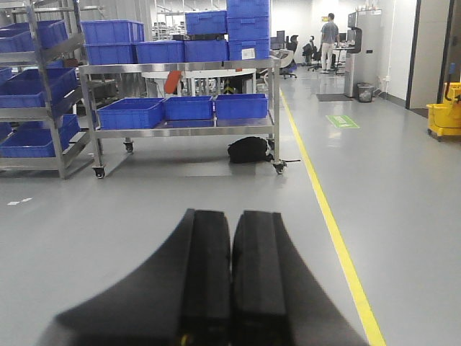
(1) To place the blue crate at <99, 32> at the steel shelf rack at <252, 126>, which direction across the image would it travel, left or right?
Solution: right
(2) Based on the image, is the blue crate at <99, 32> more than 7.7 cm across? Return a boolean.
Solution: true
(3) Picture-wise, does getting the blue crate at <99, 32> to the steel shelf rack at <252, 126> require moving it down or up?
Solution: down
